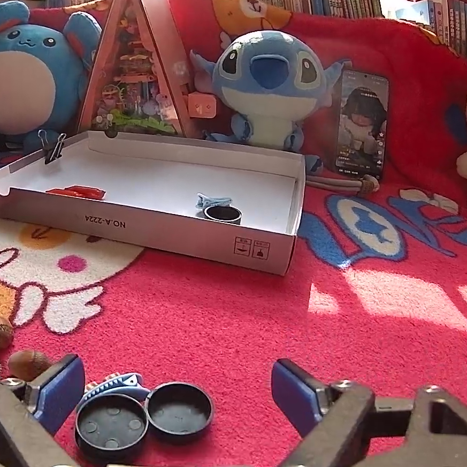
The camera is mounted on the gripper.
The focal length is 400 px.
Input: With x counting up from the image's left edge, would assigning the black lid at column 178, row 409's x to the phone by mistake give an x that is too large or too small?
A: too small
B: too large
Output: A
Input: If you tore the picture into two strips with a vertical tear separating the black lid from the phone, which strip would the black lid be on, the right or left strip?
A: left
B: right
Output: A
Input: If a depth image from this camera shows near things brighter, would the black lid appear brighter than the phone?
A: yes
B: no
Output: A
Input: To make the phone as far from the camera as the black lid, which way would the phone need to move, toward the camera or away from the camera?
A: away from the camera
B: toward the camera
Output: B
